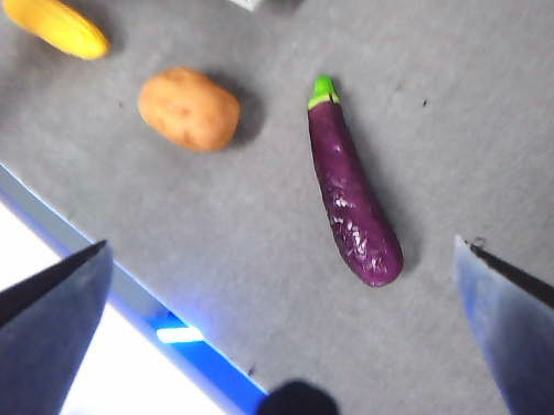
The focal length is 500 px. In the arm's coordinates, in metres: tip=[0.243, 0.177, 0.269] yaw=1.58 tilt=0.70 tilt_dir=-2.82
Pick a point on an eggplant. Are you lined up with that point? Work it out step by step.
Eggplant: pixel (363, 233)
Going straight down, the gripper lands at: (369, 284)
Gap right in the image ≈ -0.003 m
Gap up in the image ≈ 0.034 m
Image right, in the arm's axes = (cos(yaw), sin(yaw)) = (cos(1.58), sin(1.58)) = (-0.009, 1.000)
Image up, in the arm's axes = (-sin(yaw), cos(yaw)) = (-1.000, -0.009)
Move = gap right · image right + gap up · image up = -0.003 · (-0.009, 1.000) + 0.034 · (-1.000, -0.009) = (-0.034, -0.003) m
Target = tip + move = (0.243, 0.177) + (-0.034, -0.003) = (0.209, 0.174) m
Distance to move = √((-0.034)² + (-0.003)²) = 0.034 m
Lined up (within 0.02 m)? 0.034 ≥ 0.02, so no
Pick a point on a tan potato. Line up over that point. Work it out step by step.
Tan potato: pixel (184, 104)
Going straight down, the gripper lands at: (369, 284)
Gap right in the image ≈ -0.137 m
Gap up in the image ≈ 0.136 m
Image right, in the arm's axes = (cos(yaw), sin(yaw)) = (cos(1.58), sin(1.58)) = (-0.009, 1.000)
Image up, in the arm's axes = (-sin(yaw), cos(yaw)) = (-1.000, -0.009)
Move = gap right · image right + gap up · image up = -0.137 · (-0.009, 1.000) + 0.136 · (-1.000, -0.009) = (-0.135, -0.138) m
Target = tip + move = (0.243, 0.177) + (-0.135, -0.138) = (0.108, 0.039) m
Distance to move = √((-0.135)² + (-0.138)²) = 0.193 m
Lined up before moving (within 0.02 m)? 0.193 ≥ 0.02, so no
